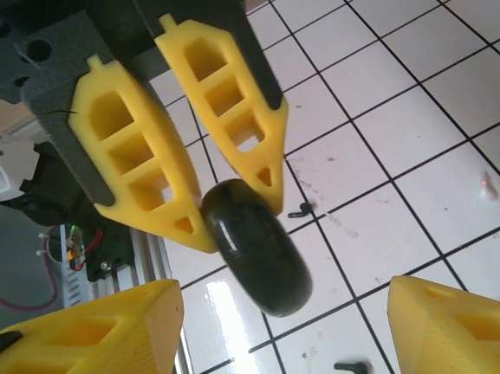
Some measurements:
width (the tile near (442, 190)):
9.4 cm
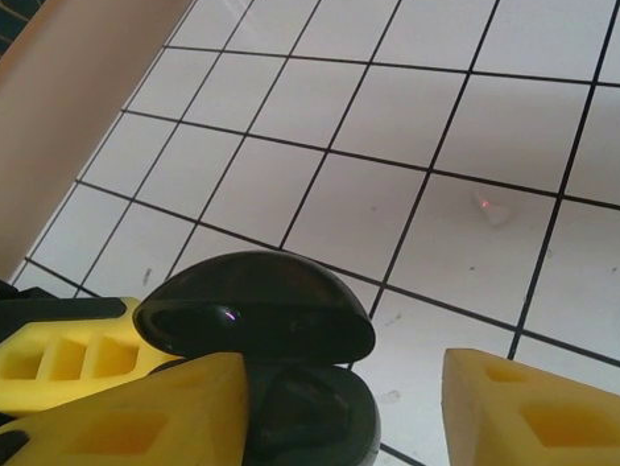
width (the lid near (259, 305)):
2.1 cm
